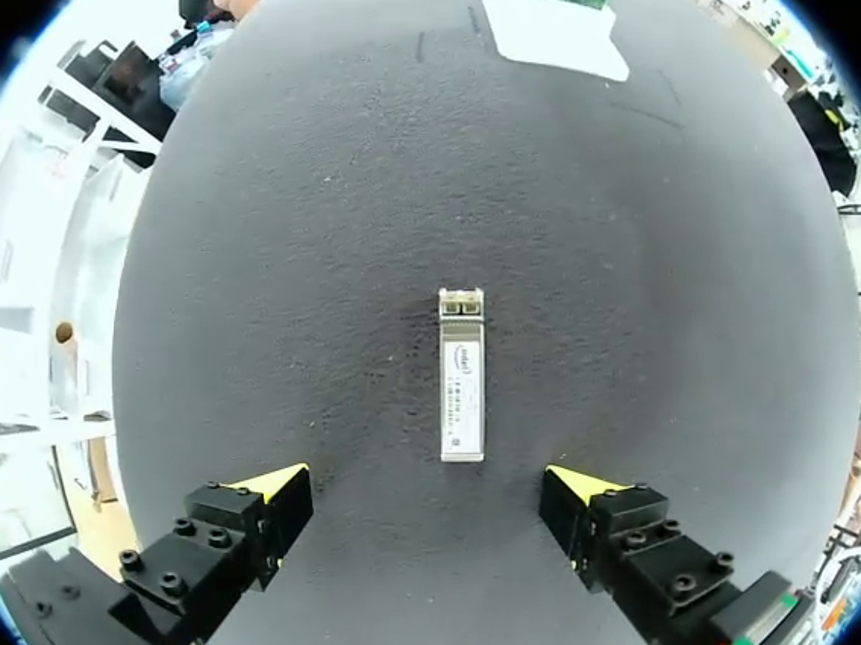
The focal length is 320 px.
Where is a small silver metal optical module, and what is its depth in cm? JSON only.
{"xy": [461, 374], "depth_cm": 10.0}
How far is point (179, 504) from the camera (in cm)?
11.3
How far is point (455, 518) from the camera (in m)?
0.10
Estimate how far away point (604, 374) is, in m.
0.10
